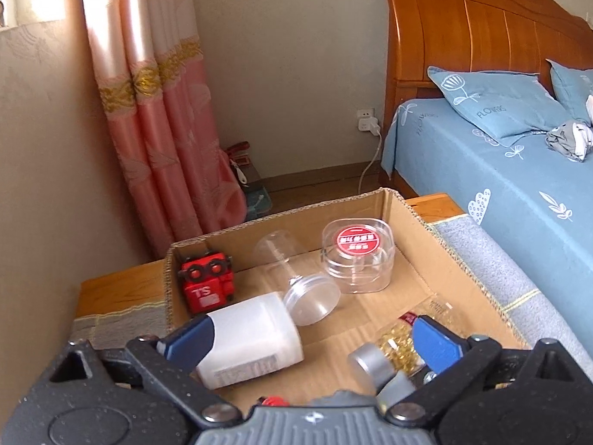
Reading this photo right to left, which comes first, the red toy train or the red-label lid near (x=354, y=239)?
The red-label lid
In the camera's image, would moving the red toy train straight to the left head it toward the red-label lid?
No
Which way should the cardboard box near (x=426, y=266) slide to get farther from the centre of the photo, left or right?
Right
